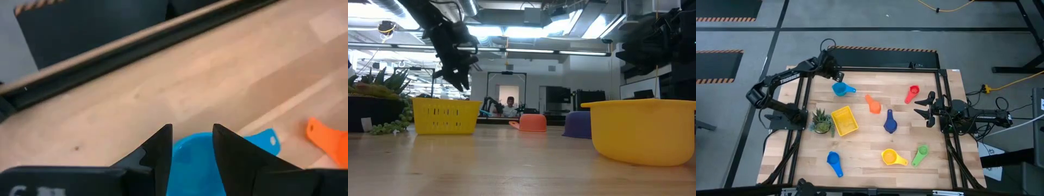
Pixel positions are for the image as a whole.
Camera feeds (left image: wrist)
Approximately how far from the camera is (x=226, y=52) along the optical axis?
0.839 ft

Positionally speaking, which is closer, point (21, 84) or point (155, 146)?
point (155, 146)

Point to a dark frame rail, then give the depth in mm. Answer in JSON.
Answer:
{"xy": [136, 46], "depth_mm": 220}

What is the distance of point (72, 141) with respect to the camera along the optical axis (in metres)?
0.20

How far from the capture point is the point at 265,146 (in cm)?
23.7

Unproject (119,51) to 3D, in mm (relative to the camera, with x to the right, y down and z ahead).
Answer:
(-69, -60, 216)

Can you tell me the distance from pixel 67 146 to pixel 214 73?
0.20 m

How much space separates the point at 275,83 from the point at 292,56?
59 mm

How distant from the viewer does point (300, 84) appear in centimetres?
26.8

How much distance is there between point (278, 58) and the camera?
271 mm

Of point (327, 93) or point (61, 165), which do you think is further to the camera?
point (327, 93)

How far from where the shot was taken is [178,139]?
0.22 meters

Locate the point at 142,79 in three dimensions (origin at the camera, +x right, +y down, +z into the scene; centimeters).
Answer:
(-4.2, -2.6, 22.5)

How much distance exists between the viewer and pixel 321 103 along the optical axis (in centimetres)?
26.8

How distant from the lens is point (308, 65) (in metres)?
0.28

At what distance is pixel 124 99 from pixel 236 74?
0.16 m

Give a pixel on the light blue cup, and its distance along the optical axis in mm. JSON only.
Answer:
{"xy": [196, 163], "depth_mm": 215}

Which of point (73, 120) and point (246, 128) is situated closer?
point (73, 120)

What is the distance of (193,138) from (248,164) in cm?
15.5
